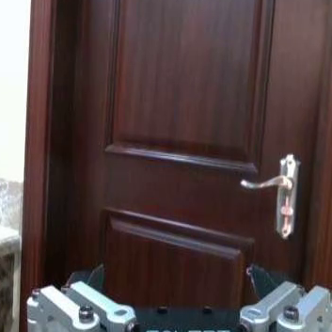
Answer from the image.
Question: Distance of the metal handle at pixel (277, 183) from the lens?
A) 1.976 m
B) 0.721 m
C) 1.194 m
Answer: B

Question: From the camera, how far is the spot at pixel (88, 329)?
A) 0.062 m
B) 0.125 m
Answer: B

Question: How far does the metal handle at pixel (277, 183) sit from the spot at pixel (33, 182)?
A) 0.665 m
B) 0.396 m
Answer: A

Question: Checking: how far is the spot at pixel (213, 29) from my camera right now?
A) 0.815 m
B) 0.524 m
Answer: A

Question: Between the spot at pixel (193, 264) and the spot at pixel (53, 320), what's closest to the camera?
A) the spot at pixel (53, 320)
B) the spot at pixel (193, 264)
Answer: A

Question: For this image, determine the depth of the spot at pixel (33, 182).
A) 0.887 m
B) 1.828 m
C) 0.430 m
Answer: A

